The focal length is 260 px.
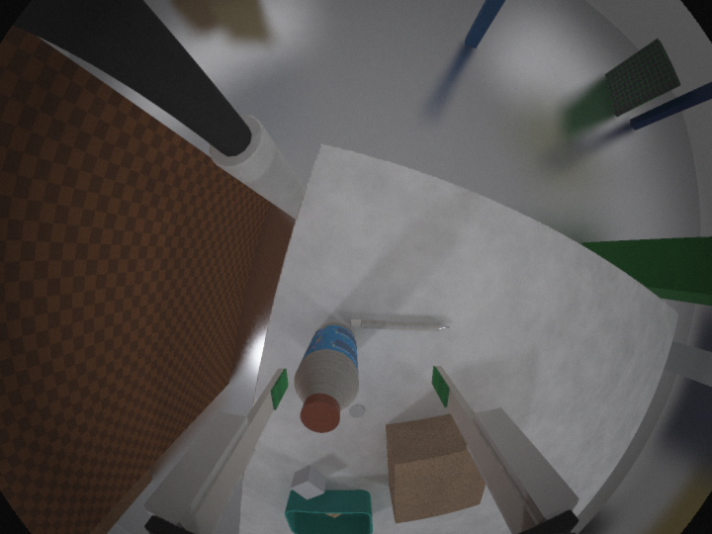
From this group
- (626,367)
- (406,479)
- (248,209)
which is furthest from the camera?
(248,209)

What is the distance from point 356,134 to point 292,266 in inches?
40.03

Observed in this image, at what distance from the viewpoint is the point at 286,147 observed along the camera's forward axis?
3.729ft

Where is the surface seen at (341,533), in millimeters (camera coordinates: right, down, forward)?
(-28, 515, 317)

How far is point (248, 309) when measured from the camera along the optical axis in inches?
45.66

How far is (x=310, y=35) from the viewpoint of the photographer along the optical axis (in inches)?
43.71

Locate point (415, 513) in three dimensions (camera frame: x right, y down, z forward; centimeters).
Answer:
(9.2, 38.1, 26.8)

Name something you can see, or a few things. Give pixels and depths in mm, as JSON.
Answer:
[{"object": "bottle", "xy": [327, 377], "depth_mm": 204}, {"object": "box", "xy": [430, 469], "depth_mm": 265}, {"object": "bin", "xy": [330, 504], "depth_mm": 323}, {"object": "cube", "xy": [309, 483], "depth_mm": 318}, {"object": "marker", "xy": [397, 325], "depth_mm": 341}, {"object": "coin", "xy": [356, 411], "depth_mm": 354}]

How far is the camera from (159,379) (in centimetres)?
55.6

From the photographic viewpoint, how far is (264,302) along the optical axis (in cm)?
116.0

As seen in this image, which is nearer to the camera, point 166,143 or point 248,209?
point 166,143

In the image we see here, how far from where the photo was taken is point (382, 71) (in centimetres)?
112.9

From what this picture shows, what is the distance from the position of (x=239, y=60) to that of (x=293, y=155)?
80.6cm

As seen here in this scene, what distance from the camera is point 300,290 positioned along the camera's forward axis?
348 mm

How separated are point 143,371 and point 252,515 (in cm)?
44.4

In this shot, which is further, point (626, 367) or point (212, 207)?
point (212, 207)

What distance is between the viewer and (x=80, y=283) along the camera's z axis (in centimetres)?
26.8

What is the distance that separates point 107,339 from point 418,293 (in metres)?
0.606
